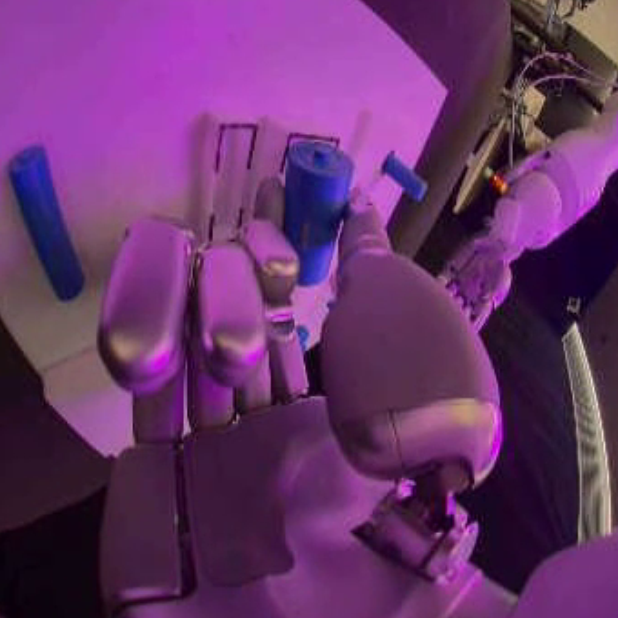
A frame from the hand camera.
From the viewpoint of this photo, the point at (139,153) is 3.0 in away.
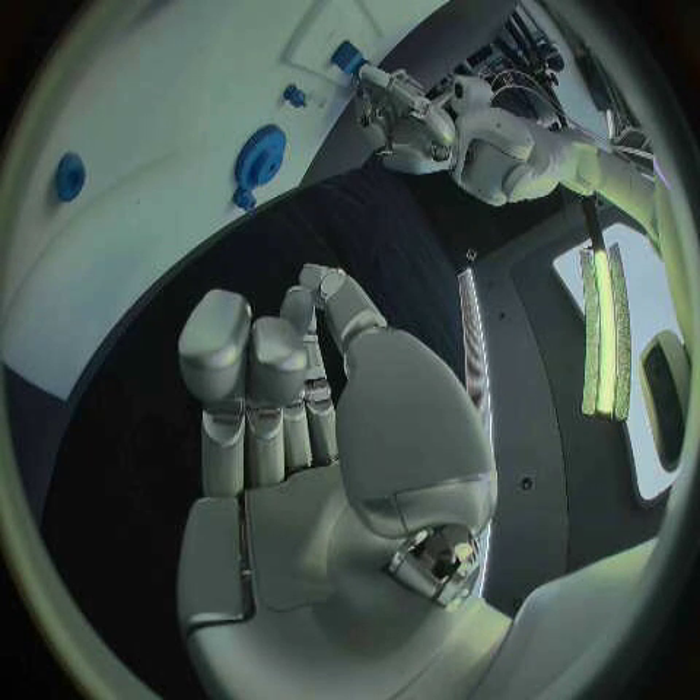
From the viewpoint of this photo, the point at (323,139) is 9.0 in away.
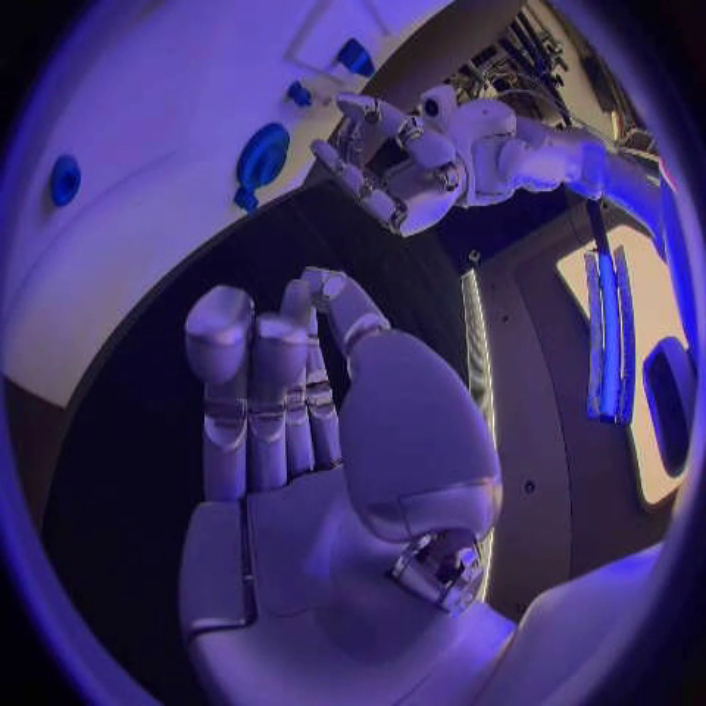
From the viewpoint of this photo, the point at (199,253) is 6.7 in away.
